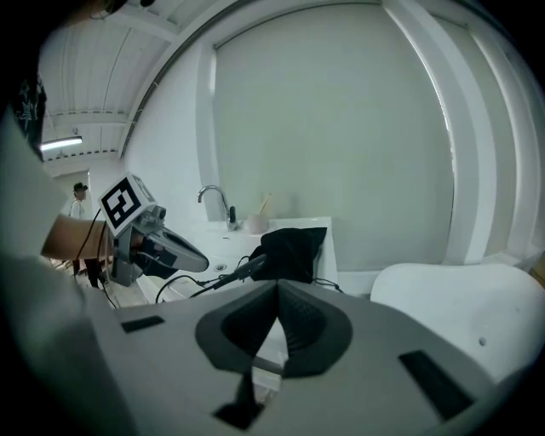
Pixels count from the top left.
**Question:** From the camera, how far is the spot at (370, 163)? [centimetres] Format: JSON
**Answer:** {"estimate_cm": 54.0}

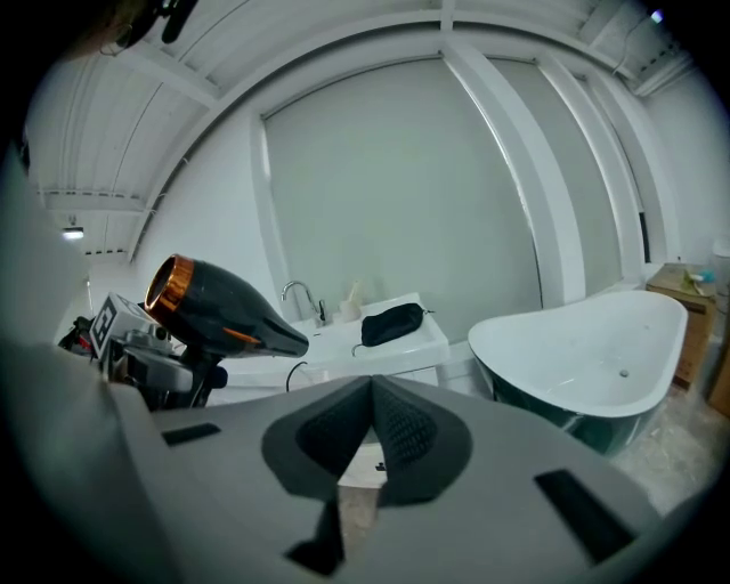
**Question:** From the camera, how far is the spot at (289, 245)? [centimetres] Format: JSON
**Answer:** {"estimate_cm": 104.2}

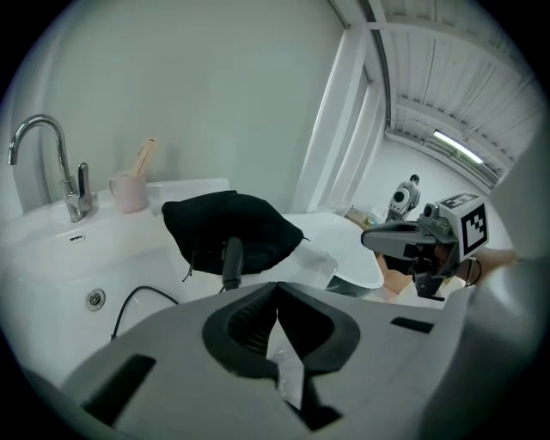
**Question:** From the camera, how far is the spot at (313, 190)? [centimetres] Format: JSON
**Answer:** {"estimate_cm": 110.5}

